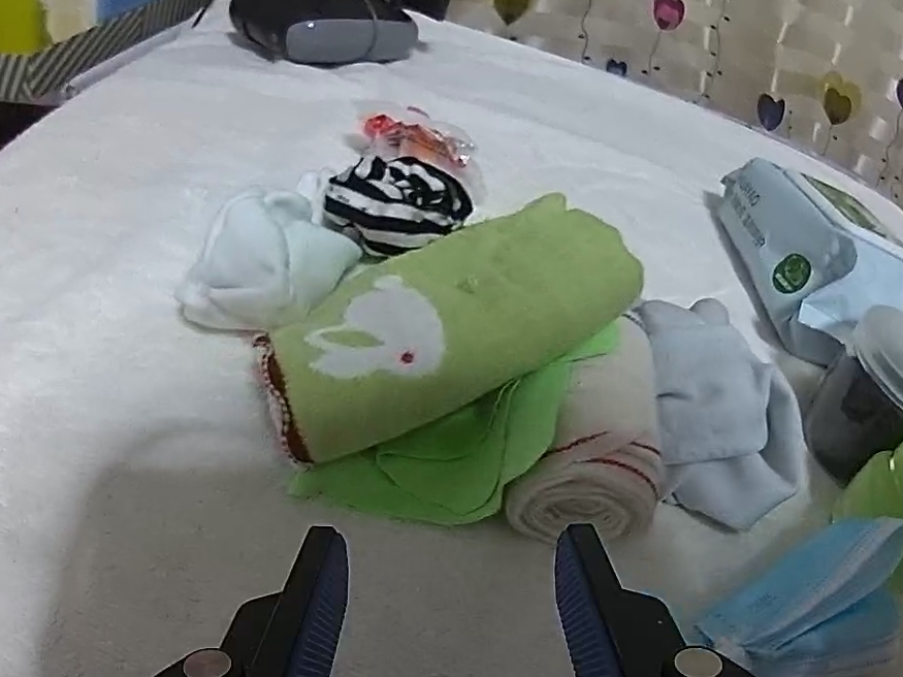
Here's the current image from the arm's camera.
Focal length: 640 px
Carrying the bright green cloth @ (412,337) to the blue pleated face mask @ (819,617) means a horizontal move to the right in the frame.
Considering only the image's vertical axis, the way the blue pleated face mask @ (819,617) lies from the bright green cloth @ (412,337) is down.
To reach the bright green cloth @ (412,337), the wet wipes pack @ (819,258) would have to move horizontally in the image, toward the left.
the depth move for the bright green cloth @ (412,337) to reach the wet wipes pack @ (819,258), relative to the camera, is farther
